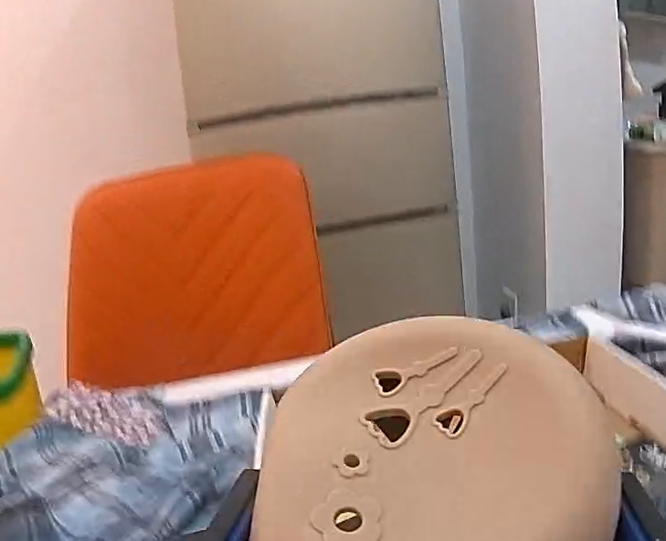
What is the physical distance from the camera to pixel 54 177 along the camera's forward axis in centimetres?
147.7

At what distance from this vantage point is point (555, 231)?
1283 millimetres

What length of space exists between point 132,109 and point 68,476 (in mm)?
1362

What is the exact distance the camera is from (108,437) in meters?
0.372

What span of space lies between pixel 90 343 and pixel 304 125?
580 mm

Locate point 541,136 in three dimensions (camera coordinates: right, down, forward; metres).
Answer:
(0.477, -0.325, 1.232)

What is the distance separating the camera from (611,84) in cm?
120.8

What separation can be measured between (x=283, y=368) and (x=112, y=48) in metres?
1.301

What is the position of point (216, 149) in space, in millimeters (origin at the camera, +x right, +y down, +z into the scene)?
(-228, -233, 1050)

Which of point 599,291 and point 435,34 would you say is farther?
point 599,291

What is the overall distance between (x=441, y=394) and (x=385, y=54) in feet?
3.427

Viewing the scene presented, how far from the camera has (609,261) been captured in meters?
1.328

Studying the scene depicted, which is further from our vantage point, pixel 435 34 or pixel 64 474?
pixel 435 34

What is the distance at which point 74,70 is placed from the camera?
1.410 m

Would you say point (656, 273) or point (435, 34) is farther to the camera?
point (656, 273)

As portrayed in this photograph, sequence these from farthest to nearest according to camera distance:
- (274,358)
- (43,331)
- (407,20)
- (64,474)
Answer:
(43,331) → (407,20) → (274,358) → (64,474)

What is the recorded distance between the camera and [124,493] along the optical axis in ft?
0.997

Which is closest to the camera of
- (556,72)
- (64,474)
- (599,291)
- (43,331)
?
(64,474)

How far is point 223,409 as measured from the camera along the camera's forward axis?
0.427 m

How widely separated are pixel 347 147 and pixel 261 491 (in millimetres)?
1023

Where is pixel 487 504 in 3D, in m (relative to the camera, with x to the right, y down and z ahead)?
(0.026, 0.040, 0.088)

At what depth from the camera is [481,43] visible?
144.6cm

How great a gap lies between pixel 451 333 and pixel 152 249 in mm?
622
